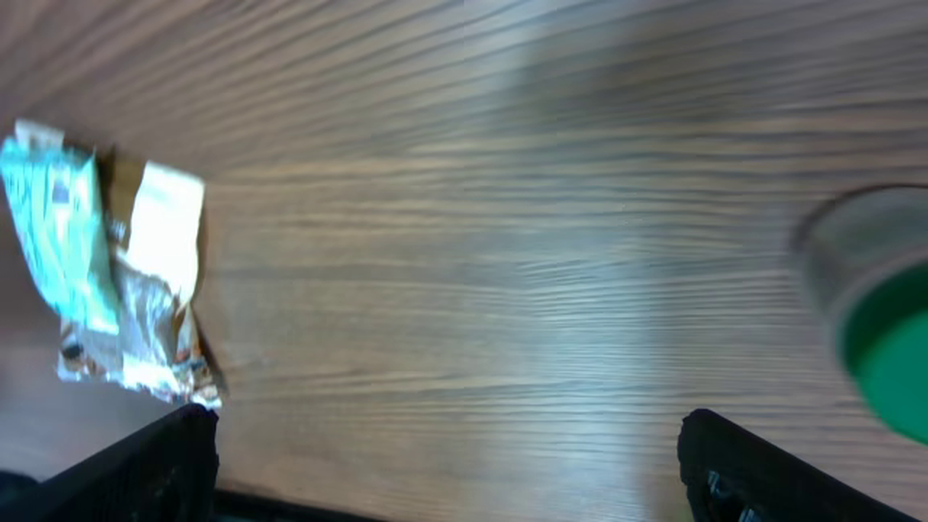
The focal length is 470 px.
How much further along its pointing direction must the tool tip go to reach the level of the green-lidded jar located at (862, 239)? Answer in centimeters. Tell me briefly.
Roughly 10.1 cm.

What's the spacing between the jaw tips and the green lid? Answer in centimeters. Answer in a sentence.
Distance is 15.1 cm.

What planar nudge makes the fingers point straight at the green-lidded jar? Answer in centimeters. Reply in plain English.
15.9 cm to the right and 0.1 cm up in the tool frame.

